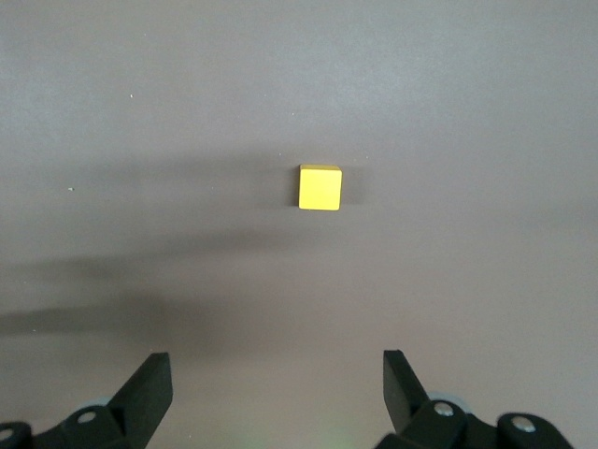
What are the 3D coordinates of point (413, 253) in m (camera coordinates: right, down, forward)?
(0.161, 0.040, 0.517)

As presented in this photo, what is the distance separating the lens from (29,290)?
531mm

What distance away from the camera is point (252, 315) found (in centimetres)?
54.5

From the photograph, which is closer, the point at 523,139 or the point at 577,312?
the point at 523,139

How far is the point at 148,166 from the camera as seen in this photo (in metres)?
0.480

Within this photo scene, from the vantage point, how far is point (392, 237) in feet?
1.674

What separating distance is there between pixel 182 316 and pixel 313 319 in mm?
198

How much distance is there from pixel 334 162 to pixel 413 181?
0.359ft

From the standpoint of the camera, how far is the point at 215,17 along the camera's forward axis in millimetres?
429

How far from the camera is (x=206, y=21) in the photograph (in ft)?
1.411

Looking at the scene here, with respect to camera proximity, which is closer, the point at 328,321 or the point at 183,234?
the point at 183,234

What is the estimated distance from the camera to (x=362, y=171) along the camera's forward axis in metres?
0.484

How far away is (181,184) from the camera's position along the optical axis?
1.599 feet

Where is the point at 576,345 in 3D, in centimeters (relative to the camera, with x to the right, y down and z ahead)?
(43.2, 18.8, 56.3)

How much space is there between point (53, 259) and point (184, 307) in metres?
0.198

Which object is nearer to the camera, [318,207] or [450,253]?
[318,207]

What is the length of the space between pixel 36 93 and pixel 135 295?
29.6 centimetres

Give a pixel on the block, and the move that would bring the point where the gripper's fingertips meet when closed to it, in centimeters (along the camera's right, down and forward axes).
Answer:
[320, 187], offset (3.5, -10.7, 28.7)
